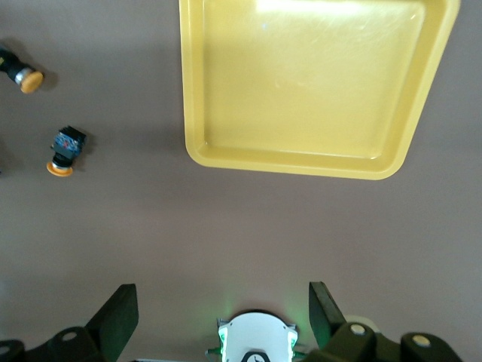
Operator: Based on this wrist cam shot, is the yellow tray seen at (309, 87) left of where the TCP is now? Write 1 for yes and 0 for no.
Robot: 0
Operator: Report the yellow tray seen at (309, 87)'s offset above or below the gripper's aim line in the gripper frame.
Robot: 16.6 cm up
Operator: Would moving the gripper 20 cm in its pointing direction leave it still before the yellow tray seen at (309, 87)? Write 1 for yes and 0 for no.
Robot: 1
